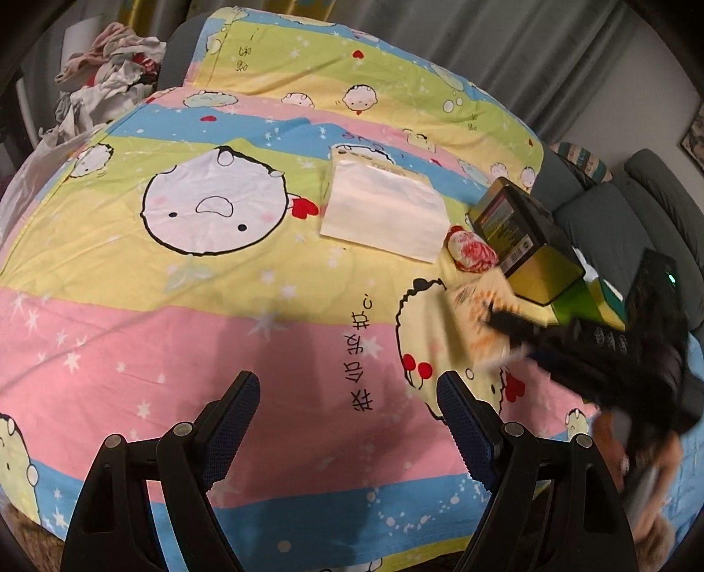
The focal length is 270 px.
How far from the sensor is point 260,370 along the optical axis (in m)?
0.158

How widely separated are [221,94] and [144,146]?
23.2 centimetres

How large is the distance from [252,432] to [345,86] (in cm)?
61.2

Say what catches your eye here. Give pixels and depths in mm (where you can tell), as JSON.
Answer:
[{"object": "box", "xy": [523, 237], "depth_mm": 266}, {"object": "cartoon bedsheet", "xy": [175, 330], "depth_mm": 148}, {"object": "grey sofa", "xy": [616, 219]}, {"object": "packet", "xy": [383, 216], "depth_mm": 228}, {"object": "pack", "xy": [479, 317], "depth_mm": 210}]

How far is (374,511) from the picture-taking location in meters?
0.125

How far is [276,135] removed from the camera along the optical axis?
0.314 meters

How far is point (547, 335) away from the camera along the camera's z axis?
0.141 meters

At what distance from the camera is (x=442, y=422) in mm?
171

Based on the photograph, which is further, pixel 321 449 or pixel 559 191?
pixel 559 191

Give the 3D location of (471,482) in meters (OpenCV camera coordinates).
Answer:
(0.086, 0.128, 0.145)

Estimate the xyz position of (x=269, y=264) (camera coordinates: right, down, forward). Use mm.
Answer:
(-63, -29, 206)

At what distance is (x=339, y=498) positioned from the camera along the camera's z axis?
0.408 feet

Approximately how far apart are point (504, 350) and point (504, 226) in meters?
0.197

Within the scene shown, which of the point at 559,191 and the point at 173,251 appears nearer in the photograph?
the point at 173,251

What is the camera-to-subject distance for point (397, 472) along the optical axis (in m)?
0.143

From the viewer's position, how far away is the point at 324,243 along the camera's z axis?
0.238 meters

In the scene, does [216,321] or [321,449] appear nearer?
[321,449]

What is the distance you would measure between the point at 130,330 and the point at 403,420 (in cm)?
18.9
